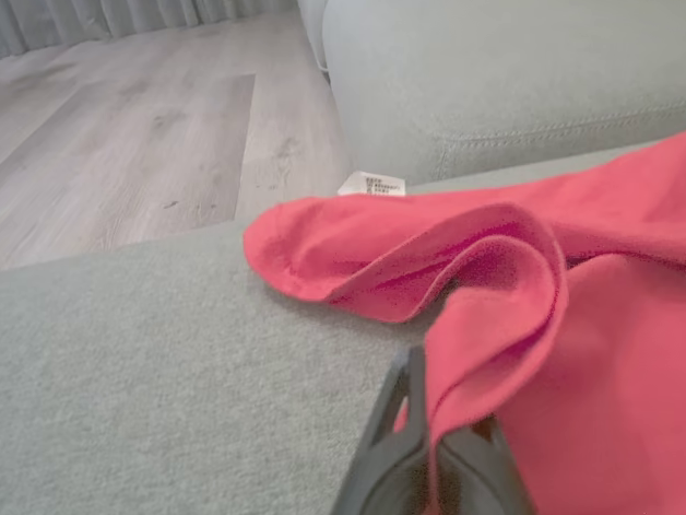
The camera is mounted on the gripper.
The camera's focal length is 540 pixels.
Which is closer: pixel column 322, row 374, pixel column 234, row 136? Pixel column 322, row 374.
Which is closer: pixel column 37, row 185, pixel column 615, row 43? Pixel column 615, row 43.
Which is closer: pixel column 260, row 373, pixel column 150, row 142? Pixel column 260, row 373.
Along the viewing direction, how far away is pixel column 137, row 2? Depth: 10.7 feet.
